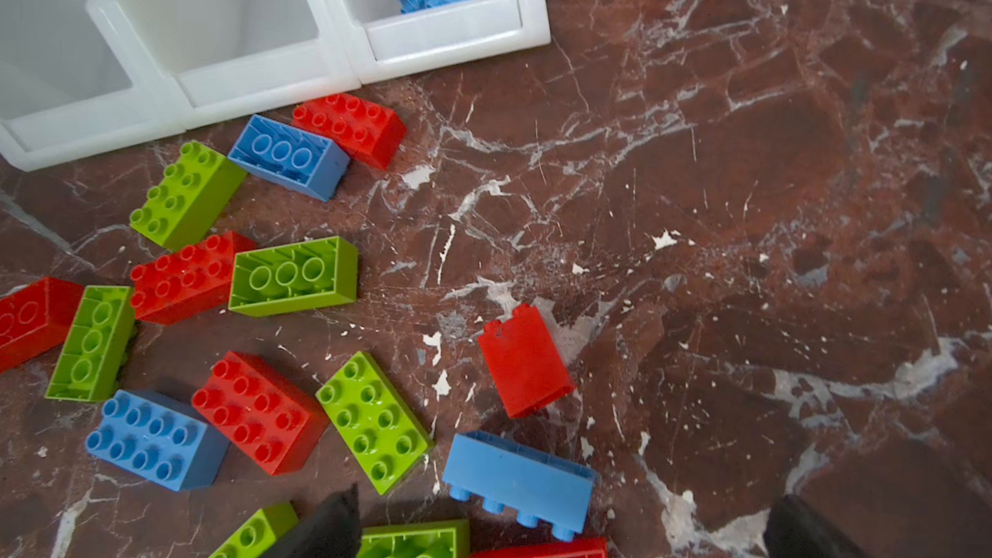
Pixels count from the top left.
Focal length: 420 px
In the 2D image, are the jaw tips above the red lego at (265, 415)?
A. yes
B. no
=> B. no
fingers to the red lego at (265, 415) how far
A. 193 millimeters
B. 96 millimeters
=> A. 193 millimeters
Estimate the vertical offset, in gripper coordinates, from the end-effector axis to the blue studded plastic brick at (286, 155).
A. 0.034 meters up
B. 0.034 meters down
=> A. 0.034 meters up
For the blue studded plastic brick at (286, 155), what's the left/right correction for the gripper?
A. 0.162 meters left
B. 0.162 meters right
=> A. 0.162 meters left
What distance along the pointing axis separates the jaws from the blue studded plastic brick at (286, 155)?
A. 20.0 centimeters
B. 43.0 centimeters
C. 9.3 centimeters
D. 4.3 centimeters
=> A. 20.0 centimeters
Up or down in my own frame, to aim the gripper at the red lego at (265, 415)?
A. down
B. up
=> A. down
